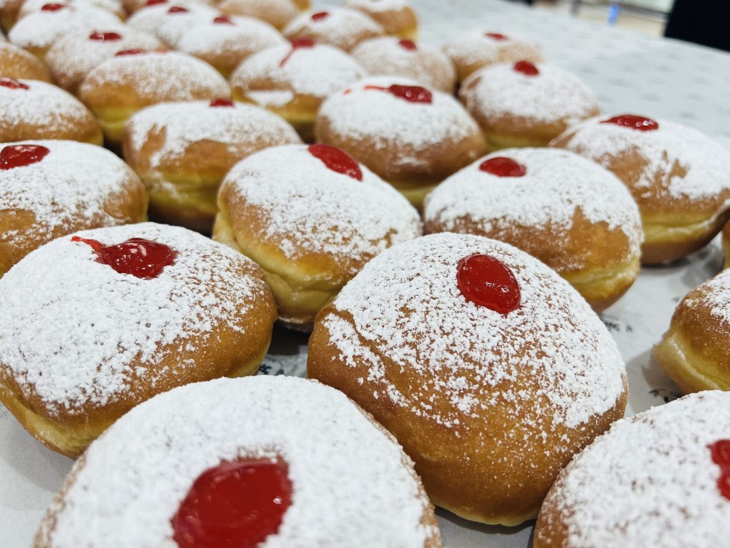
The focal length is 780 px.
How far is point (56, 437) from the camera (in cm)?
21.7
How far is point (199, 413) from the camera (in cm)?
18.6
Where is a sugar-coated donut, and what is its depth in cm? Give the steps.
Location: (473, 369)
Edges: (350, 281), (584, 445)
Span in the image = √((584 − 350)² + (445 − 281)²) = 286 px
Physical span ≈ 7.8 cm
Depth = focal length × physical span / span in the image = 780 × 7.8 / 286 = 21.3 cm
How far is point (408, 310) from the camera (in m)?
0.22
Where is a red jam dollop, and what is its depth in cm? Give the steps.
Location: (133, 256)
Edges: (71, 240), (174, 261)
Span in the image = √((174 − 71)² + (261 − 240)²) = 105 px
Physical span ≈ 3.1 cm
Depth = focal length × physical span / span in the image = 780 × 3.1 / 105 = 23.0 cm
